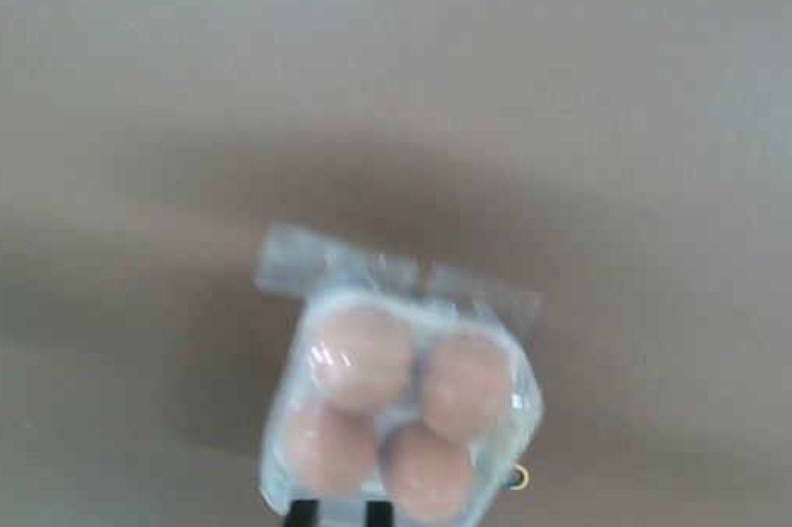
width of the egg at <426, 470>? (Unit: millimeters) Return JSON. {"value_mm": 45}
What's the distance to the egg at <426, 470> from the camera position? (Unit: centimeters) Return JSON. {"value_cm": 26.4}
